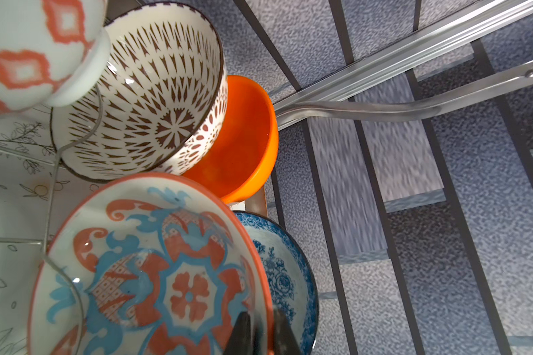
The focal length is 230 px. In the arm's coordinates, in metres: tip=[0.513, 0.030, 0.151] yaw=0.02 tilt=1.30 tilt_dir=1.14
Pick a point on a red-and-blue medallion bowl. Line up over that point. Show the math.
Red-and-blue medallion bowl: at (148, 287)
Spot straight below the gripper: (156, 330)
Error right in the image: about -0.010 m
Error up in the image: about 0.018 m
Image right, in the arm's axes = (cos(yaw), sin(yaw)) = (cos(0.02), sin(0.02)) = (1.000, 0.020)
Image up, in the arm's axes = (-sin(yaw), cos(yaw)) = (-0.020, 1.000)
Move = error right * image right + error up * image up = -0.010 * (1.000, 0.020) + 0.018 * (-0.020, 1.000) = (-0.010, 0.018) m
Goal = tip + move = (0.513, 0.030) + (-0.010, 0.018) = (0.503, 0.048) m
Distance to move = sqrt((-0.010)^2 + 0.018^2) = 0.021 m
Already lined up (within 0.02 m)? 0.021 >= 0.02, so no
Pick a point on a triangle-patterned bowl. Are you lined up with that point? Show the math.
Triangle-patterned bowl: at (156, 95)
Spot straight below the gripper: (156, 330)
Error right in the image: about -0.043 m
Error up in the image: about 0.146 m
Image right, in the arm's axes = (cos(yaw), sin(yaw)) = (cos(0.02), sin(0.02)) = (1.000, 0.020)
Image up, in the arm's axes = (-sin(yaw), cos(yaw)) = (-0.020, 1.000)
Move = error right * image right + error up * image up = -0.043 * (1.000, 0.020) + 0.146 * (-0.020, 1.000) = (-0.046, 0.145) m
Goal = tip + move = (0.513, 0.030) + (-0.046, 0.145) = (0.467, 0.175) m
Distance to move = sqrt((-0.046)^2 + 0.145^2) = 0.152 m
Lined up (within 0.02 m)? 0.152 >= 0.02, so no
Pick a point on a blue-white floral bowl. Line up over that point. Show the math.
Blue-white floral bowl: at (285, 277)
Spot straight below the gripper: (156, 330)
Error right in the image: about 0.079 m
Error up in the image: about 0.038 m
Image right, in the arm's axes = (cos(yaw), sin(yaw)) = (cos(0.02), sin(0.02)) = (1.000, 0.020)
Image up, in the arm's axes = (-sin(yaw), cos(yaw)) = (-0.020, 1.000)
Move = error right * image right + error up * image up = 0.079 * (1.000, 0.020) + 0.038 * (-0.020, 1.000) = (0.078, 0.040) m
Goal = tip + move = (0.513, 0.030) + (0.078, 0.040) = (0.591, 0.070) m
Distance to move = sqrt(0.078^2 + 0.040^2) = 0.088 m
Already lined up (within 0.02 m)? 0.088 >= 0.02, so no
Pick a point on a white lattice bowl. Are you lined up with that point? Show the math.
White lattice bowl: at (1, 49)
Spot straight below the gripper: (156, 330)
Error right in the image: about -0.103 m
Error up in the image: about 0.055 m
Image right, in the arm's axes = (cos(yaw), sin(yaw)) = (cos(0.02), sin(0.02)) = (1.000, 0.020)
Image up, in the arm's axes = (-sin(yaw), cos(yaw)) = (-0.020, 1.000)
Move = error right * image right + error up * image up = -0.103 * (1.000, 0.020) + 0.055 * (-0.020, 1.000) = (-0.104, 0.053) m
Goal = tip + move = (0.513, 0.030) + (-0.104, 0.053) = (0.409, 0.083) m
Distance to move = sqrt((-0.104)^2 + 0.053^2) = 0.117 m
Lined up (within 0.02 m)? 0.117 >= 0.02, so no
